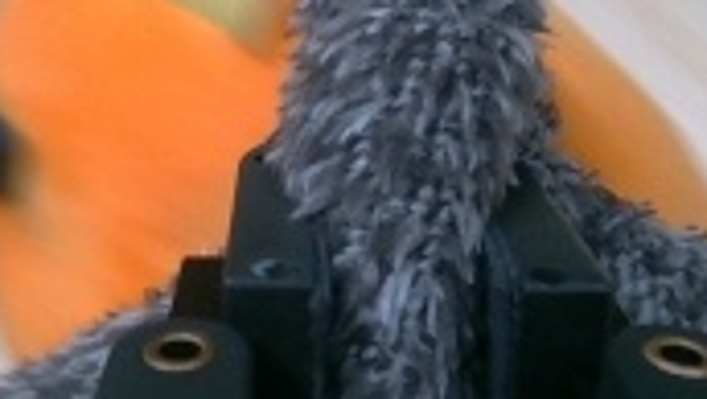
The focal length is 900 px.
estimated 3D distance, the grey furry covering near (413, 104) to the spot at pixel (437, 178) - 0.7 cm.
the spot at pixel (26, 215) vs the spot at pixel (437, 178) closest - The spot at pixel (437, 178).
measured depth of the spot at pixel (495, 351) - 7.8 cm.
